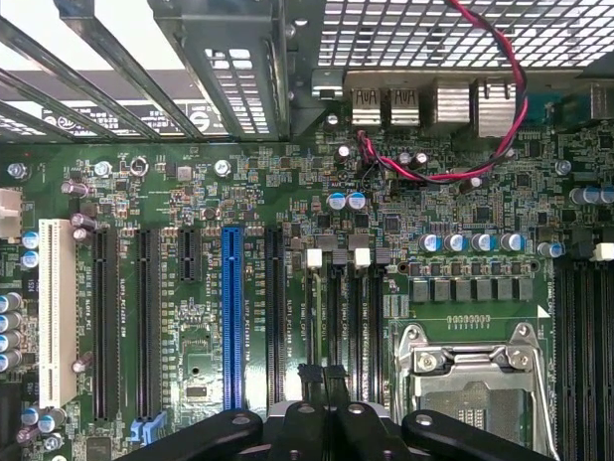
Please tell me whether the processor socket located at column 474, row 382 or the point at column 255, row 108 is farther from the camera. processor socket located at column 474, row 382
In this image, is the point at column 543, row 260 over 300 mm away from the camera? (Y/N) N
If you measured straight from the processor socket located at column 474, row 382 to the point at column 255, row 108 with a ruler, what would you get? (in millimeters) 164
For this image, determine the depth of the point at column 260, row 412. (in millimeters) 192
